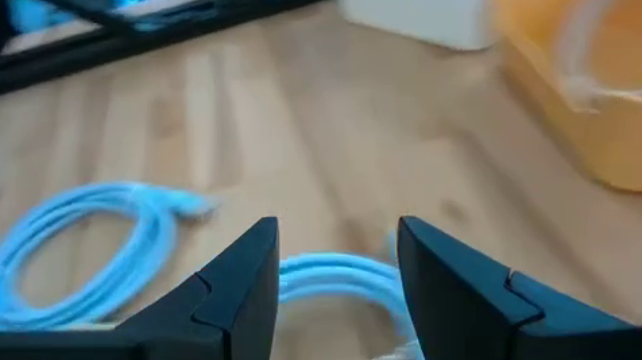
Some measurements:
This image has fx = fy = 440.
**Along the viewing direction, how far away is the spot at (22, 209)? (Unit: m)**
0.364 m

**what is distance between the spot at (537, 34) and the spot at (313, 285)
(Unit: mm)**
309 mm

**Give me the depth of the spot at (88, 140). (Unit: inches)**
16.7 in

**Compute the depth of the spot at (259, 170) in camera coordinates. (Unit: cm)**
35.0 cm

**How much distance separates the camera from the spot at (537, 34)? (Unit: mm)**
387 mm

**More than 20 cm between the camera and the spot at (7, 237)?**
Yes

